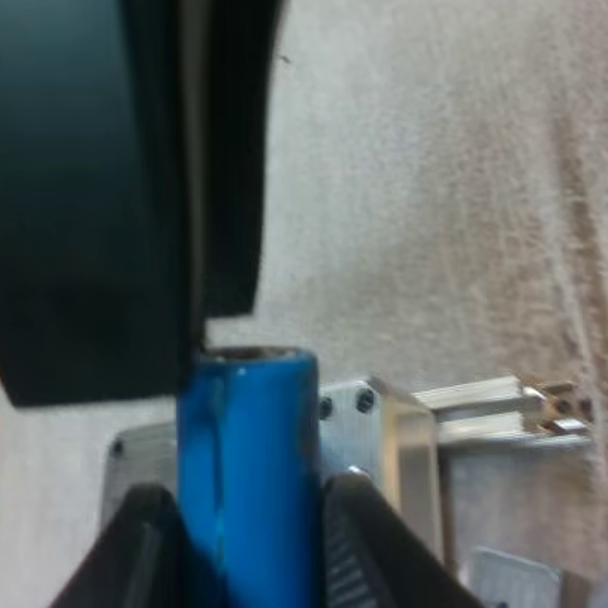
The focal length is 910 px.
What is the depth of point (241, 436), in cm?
8.9
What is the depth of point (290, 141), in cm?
56.5
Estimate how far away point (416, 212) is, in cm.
47.5
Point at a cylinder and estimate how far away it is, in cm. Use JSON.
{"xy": [248, 477], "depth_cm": 8.9}
